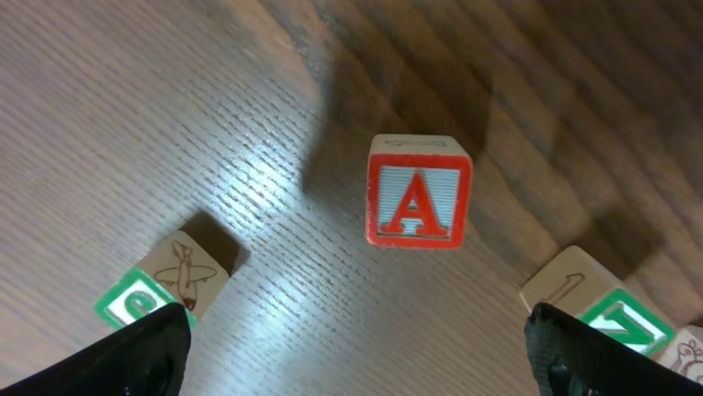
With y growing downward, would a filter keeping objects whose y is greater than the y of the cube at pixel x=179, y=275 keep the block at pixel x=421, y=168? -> no
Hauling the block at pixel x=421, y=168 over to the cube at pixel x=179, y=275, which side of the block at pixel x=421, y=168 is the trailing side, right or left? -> right
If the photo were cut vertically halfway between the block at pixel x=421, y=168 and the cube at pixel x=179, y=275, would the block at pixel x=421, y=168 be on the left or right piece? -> right
